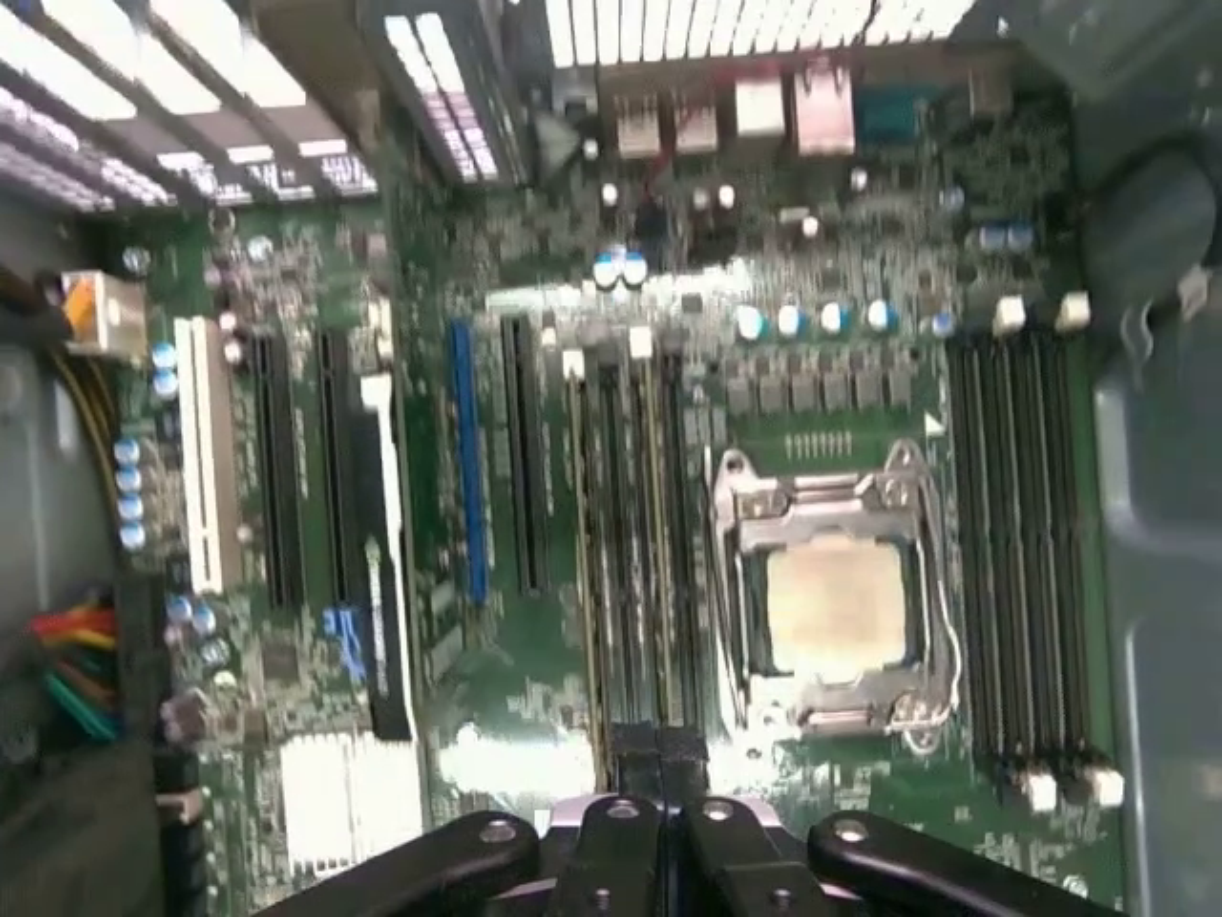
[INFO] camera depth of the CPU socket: 241 mm
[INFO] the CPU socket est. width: 74 mm
